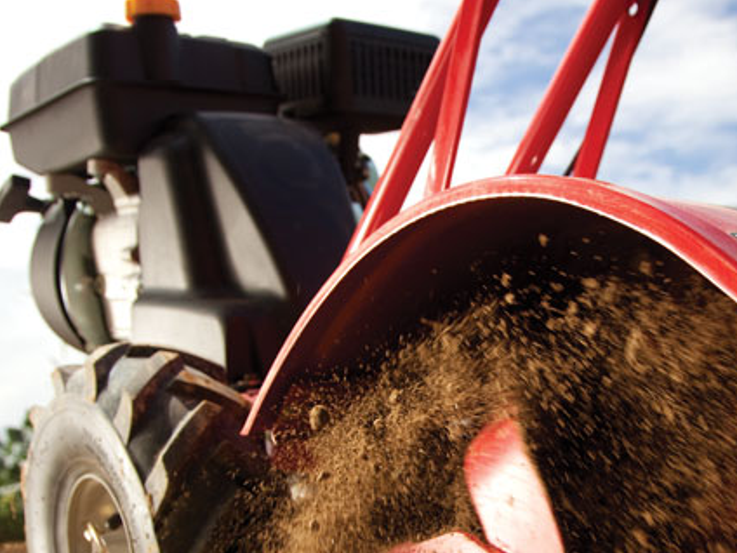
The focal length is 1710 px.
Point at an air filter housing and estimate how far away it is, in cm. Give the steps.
Pixel: (350, 73)
Opposite edges: (273, 75), (424, 72)
Apparent span = sqrt((424 - 273)^2 + (75 - 72)^2) = 151 px
Physical span ≈ 16.4 cm
Distance = focal length * physical span / apparent span = 1710 * 16.4 / 151 = 185.7 cm
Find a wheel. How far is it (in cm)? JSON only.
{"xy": [124, 501], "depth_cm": 151.8}
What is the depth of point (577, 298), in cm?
132.2
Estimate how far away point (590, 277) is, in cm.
131.4
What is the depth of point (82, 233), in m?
1.90
